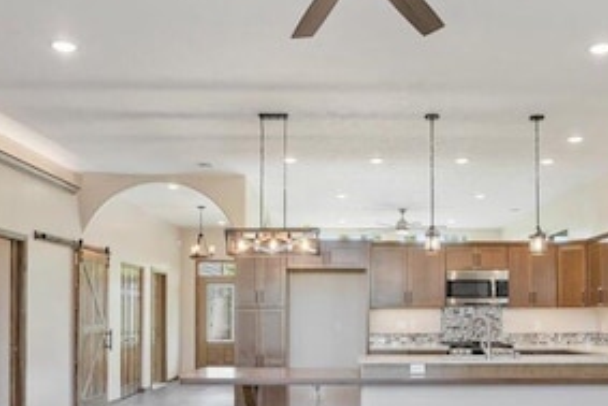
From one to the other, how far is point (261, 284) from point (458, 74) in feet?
13.3

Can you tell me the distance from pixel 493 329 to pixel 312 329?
8.48ft

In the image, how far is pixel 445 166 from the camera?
301 inches

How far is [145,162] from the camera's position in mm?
7571

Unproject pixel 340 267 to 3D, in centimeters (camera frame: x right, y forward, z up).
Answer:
(52, 797, -90)

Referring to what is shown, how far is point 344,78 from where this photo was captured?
498 centimetres

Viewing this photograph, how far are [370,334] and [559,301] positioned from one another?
2.61 metres

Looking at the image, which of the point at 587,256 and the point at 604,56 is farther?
the point at 587,256

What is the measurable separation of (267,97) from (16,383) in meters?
4.35

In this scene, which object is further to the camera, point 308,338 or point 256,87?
point 308,338

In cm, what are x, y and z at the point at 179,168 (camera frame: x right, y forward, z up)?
(-150, 779, 36)

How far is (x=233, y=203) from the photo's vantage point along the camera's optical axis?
7.91 metres

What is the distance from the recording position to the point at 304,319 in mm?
8121

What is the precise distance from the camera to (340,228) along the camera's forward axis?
12.7 metres

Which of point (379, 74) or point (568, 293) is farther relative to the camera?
point (568, 293)

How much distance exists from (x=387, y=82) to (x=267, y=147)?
83.2 inches

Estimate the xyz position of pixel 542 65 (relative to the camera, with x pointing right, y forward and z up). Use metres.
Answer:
(1.82, 4.61, 1.01)

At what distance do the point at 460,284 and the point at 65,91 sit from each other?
502cm

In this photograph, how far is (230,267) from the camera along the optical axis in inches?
500

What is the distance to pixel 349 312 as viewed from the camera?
808 cm

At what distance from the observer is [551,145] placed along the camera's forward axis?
6.61 metres

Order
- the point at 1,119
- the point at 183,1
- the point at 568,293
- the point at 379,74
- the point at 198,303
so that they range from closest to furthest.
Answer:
1. the point at 183,1
2. the point at 379,74
3. the point at 1,119
4. the point at 568,293
5. the point at 198,303

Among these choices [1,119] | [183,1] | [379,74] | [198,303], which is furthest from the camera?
[198,303]
